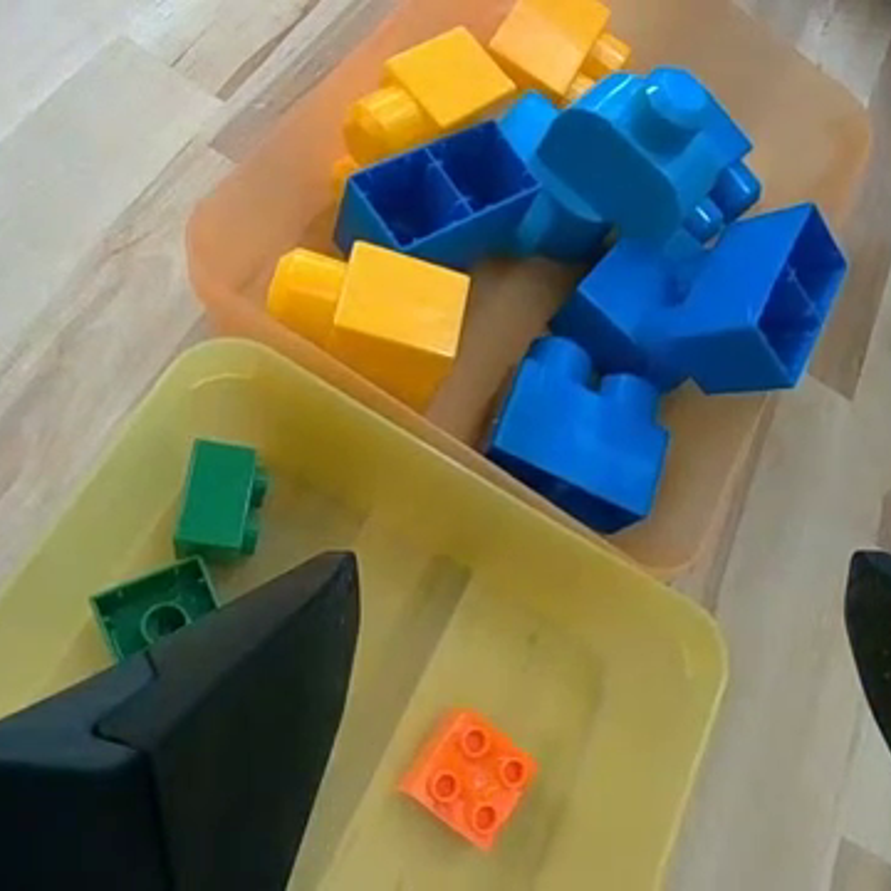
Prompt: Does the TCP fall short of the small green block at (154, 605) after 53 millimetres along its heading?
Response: yes

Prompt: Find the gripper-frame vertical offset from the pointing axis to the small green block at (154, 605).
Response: down 66 millimetres

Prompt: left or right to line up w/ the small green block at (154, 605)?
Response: left

